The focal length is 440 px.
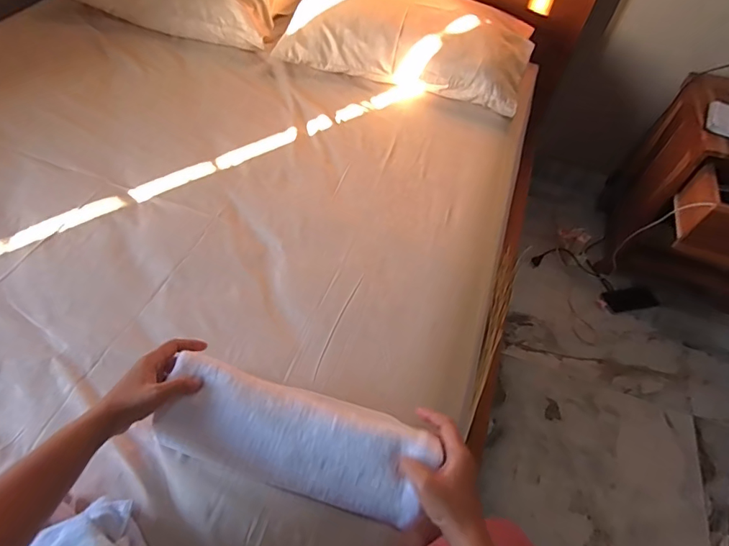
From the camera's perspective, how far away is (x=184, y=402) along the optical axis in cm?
51.0

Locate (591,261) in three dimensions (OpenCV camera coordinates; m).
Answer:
(0.760, -0.040, 1.541)

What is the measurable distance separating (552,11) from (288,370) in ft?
4.22

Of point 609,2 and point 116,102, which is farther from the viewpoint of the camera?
point 609,2

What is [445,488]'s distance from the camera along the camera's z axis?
465mm

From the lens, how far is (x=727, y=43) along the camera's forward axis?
1.25 m

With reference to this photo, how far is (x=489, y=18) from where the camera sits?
119.0cm

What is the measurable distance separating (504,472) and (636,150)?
1.12m

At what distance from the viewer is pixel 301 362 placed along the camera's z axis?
66.2 centimetres

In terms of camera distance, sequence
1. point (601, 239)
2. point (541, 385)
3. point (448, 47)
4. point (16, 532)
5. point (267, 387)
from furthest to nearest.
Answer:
point (601, 239)
point (541, 385)
point (448, 47)
point (267, 387)
point (16, 532)

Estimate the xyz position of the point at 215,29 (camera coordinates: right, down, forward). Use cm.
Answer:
(-42.6, -69.1, 119.5)

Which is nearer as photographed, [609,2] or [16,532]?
[16,532]

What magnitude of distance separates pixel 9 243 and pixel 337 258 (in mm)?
604

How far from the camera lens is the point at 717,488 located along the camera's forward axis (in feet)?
3.68

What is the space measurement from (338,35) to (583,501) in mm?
1300

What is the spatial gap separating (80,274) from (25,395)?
21.4cm

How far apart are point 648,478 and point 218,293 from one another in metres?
1.10

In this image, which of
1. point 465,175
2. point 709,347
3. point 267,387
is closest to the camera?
point 267,387

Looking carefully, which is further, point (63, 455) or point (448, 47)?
point (448, 47)

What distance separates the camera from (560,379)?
1272 mm

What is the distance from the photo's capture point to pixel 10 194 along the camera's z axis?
821mm

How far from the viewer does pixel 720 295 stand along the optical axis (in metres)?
1.44

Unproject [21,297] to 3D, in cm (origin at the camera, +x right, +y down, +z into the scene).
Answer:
(-57.0, 4.1, 67.9)
